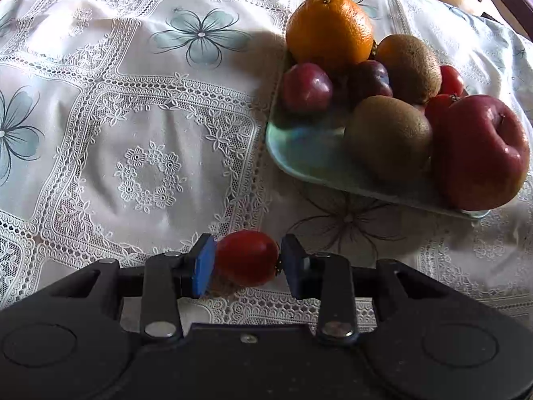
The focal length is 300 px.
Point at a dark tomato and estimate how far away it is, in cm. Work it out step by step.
Pixel: (248, 254)
Endpoints: (244, 286), (248, 230)
Apparent size = √((248 - 244)² + (286 - 230)²) = 56 px
Physical size ≈ 3.2 cm
Depth = focal length · physical size / apparent size = 300 · 3.2 / 56 = 17.1 cm
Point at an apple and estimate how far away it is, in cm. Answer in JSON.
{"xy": [480, 143], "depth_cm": 13.5}
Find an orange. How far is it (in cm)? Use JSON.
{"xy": [328, 31], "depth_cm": 18.2}
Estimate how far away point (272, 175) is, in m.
0.186
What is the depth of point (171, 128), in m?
0.188
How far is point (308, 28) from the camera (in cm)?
18.7
